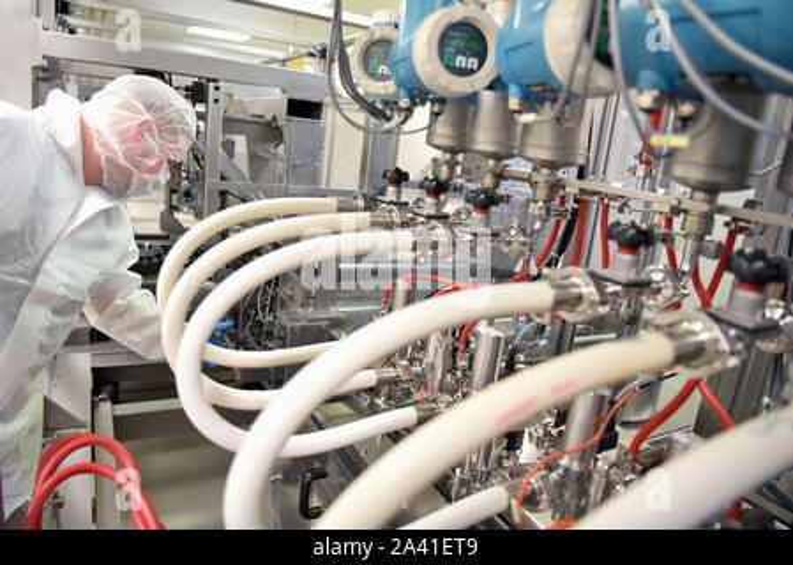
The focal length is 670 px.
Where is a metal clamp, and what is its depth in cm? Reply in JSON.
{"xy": [700, 341], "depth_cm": 73.8}
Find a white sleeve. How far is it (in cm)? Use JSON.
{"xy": [128, 313], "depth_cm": 161.8}
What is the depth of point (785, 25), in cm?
63.6
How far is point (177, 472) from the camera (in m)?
2.081
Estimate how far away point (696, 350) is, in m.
0.737
